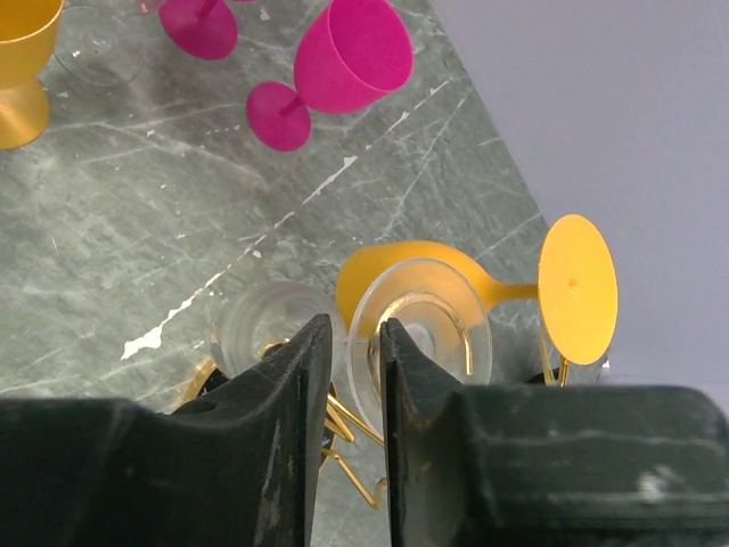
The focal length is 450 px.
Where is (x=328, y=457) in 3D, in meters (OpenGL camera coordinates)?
(-0.047, -0.199, -0.474)

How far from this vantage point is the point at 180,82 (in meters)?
0.417

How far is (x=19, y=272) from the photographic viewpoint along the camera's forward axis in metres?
0.333

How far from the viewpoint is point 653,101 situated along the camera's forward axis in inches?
21.77

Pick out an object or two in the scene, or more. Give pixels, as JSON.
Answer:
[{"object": "orange glass", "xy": [578, 291]}, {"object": "clear wine glass", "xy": [422, 325]}]

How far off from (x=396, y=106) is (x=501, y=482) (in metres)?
0.596

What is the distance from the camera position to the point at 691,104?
0.530 m

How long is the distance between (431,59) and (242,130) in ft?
1.054

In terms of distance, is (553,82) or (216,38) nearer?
(216,38)

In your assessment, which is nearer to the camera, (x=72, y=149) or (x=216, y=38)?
(x=72, y=149)

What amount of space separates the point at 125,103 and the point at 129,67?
33 millimetres

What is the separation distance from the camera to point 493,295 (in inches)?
10.40

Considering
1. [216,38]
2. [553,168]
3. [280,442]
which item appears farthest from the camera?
[553,168]

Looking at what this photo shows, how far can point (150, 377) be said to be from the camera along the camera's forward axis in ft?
1.246

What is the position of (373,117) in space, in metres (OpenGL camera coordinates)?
(0.000, 0.189, -0.556)

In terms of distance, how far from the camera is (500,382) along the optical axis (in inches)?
25.94

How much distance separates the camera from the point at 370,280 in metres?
0.300

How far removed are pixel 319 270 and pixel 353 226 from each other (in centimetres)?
7.1
